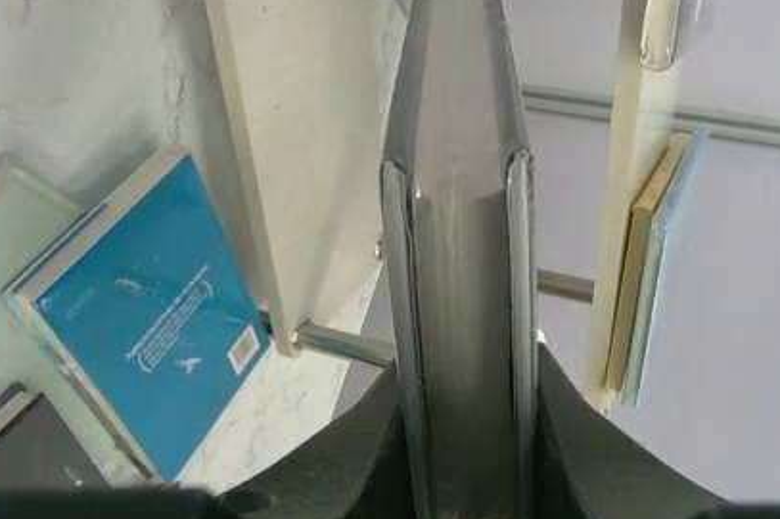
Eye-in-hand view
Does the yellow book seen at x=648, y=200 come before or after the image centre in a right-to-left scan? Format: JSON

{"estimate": "before"}

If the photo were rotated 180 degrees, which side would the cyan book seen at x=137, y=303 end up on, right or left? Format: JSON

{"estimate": "right"}

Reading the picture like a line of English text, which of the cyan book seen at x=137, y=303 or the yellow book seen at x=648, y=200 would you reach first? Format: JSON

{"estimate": "the cyan book"}

